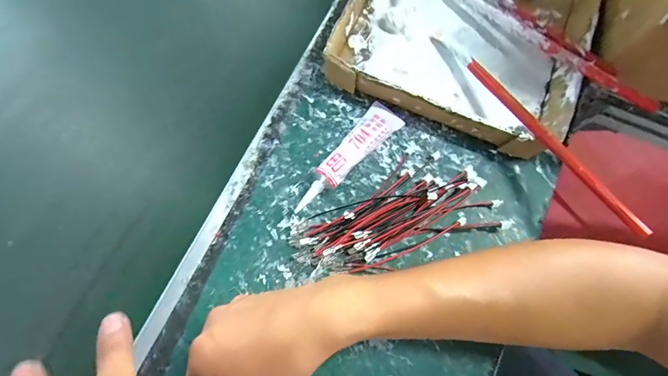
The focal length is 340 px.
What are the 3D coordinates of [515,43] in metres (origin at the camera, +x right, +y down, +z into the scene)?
(0.190, -0.152, 0.356)

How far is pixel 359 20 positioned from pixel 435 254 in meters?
0.265

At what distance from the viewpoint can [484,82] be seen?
13.22 inches

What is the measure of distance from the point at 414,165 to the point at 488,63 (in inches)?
6.03

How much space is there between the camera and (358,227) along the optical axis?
30.8cm

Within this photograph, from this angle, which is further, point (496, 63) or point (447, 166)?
point (496, 63)

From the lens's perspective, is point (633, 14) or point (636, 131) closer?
point (633, 14)

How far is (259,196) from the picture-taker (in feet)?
1.062

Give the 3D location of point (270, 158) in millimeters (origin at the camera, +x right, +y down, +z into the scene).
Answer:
(-63, -29, 335)

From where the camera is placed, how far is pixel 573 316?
8.91 inches

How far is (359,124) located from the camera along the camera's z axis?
33.8 centimetres

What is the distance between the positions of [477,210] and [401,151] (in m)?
0.092

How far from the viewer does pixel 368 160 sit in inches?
13.18

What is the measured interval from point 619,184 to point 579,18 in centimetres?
54.5

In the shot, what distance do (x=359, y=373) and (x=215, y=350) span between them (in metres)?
0.131

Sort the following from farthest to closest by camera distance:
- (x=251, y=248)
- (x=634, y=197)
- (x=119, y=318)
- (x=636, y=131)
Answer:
(x=634, y=197) → (x=636, y=131) → (x=251, y=248) → (x=119, y=318)

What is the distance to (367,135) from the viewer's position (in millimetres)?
323

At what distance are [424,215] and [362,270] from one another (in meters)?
0.077

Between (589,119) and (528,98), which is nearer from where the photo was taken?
(528,98)

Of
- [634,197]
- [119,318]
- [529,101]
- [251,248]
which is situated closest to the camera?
[119,318]

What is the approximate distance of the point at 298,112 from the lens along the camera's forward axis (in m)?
0.349

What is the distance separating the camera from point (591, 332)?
0.232 metres

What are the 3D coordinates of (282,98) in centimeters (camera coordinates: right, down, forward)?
(-5.4, -9.3, 35.6)
